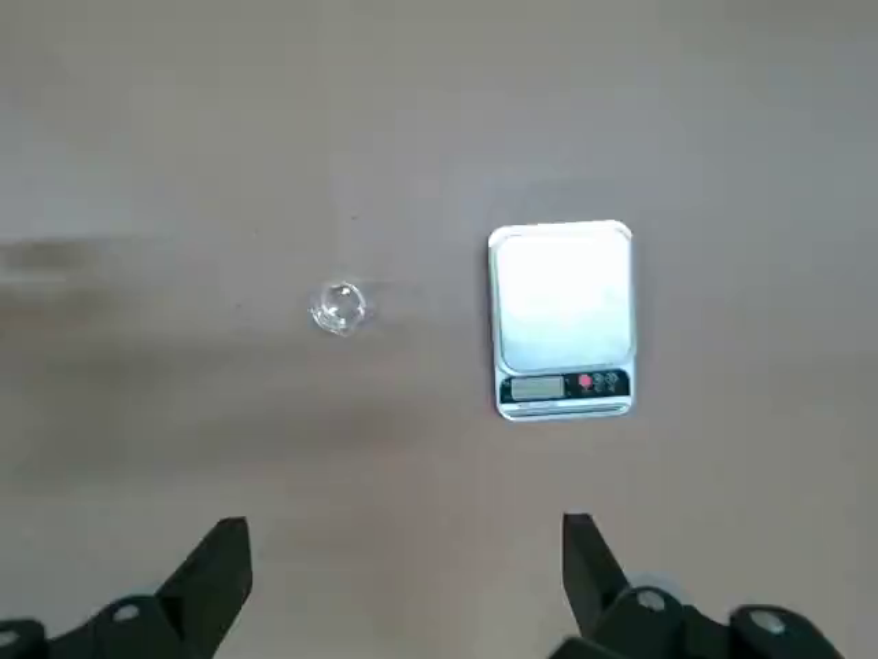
Depth-wise, along the approach, the white electronic scale @ (561, 316) lies in front of the fingers by 39cm.
Depth-wise, along the approach, the measuring cup @ (339, 306) lies in front of the fingers by 42cm.
With the gripper as reference, the measuring cup @ (339, 306) sits to the left.
To point right at the white electronic scale @ (561, 316), the image-frame shift for the gripper is up.
Measured sideways from the fingers, the position of the white electronic scale @ (561, 316) is 13cm right.
In the end effector frame, the vertical misalignment between the approach axis and the measuring cup @ (339, 306) is 3cm up.
